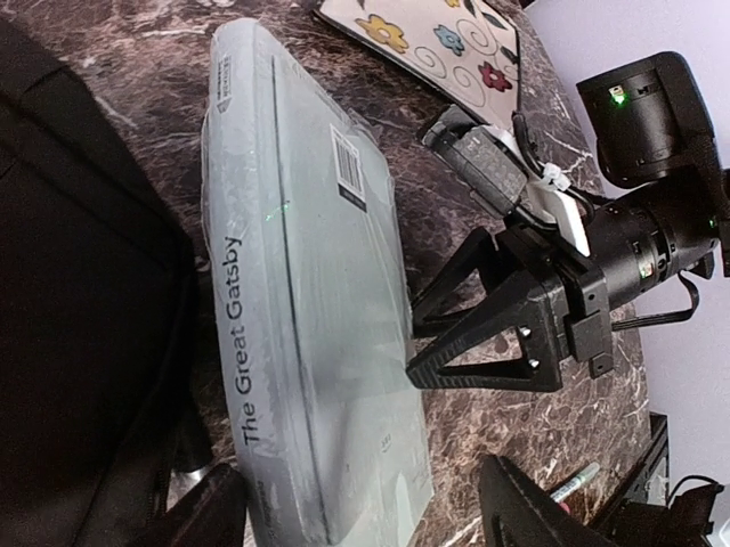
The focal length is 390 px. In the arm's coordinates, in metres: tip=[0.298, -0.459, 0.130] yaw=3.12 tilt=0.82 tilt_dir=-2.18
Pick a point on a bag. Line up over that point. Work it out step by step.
Bag: pixel (99, 285)
Where the gripper would land: (339, 470)
Error right in the picture ≈ -0.075 m
Error up in the picture ≈ 0.059 m
Picture right, in the arm's axes = (cos(yaw), sin(yaw)) = (cos(3.12), sin(3.12)) = (-1.000, 0.022)
Picture up, in the arm's axes = (-sin(yaw), cos(yaw)) = (-0.022, -1.000)
Move = error right × picture right + error up × picture up = -0.075 × (-1.000, 0.022) + 0.059 × (-0.022, -1.000) = (0.074, -0.061) m
Goal = tip + move = (0.298, -0.459) + (0.074, -0.061) = (0.372, -0.520) m
Length of the move = √(0.074² + (-0.061)²) = 0.096 m
Lined up before the move (within 0.02 m)? 0.096 ≥ 0.02, so no
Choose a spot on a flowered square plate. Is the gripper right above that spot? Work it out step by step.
Flowered square plate: pixel (457, 45)
Where the gripper would land: (339, 470)
Error right in the picture ≈ 0.170 m
Error up in the picture ≈ 0.323 m
Picture right, in the arm's axes = (cos(yaw), sin(yaw)) = (cos(3.12), sin(3.12)) = (-1.000, 0.022)
Picture up, in the arm's axes = (-sin(yaw), cos(yaw)) = (-0.022, -1.000)
Move = error right × picture right + error up × picture up = 0.170 × (-1.000, 0.022) + 0.323 × (-0.022, -1.000) = (-0.177, -0.319) m
Goal = tip + move = (0.298, -0.459) + (-0.177, -0.319) = (0.121, -0.778) m
Length of the move = √((-0.177)² + (-0.319)²) = 0.365 m
Lined up (within 0.02 m)? 0.365 ≥ 0.02, so no
